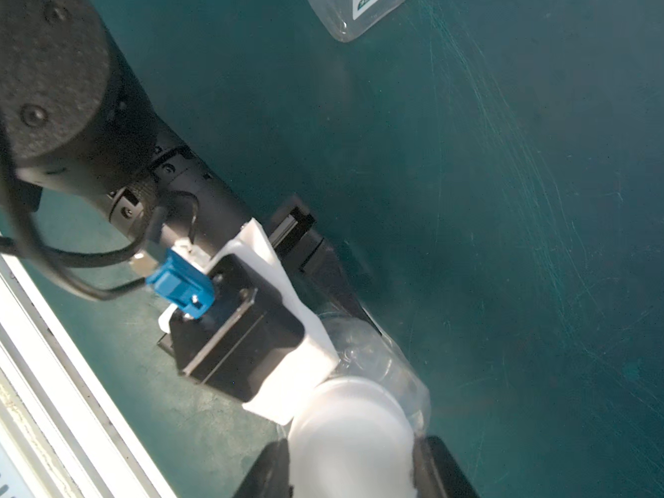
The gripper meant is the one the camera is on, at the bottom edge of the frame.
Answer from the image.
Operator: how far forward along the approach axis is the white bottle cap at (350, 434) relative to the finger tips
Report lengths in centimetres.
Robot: The along-axis distance from the fingertips to the white bottle cap works out to 0.7 centimeters.
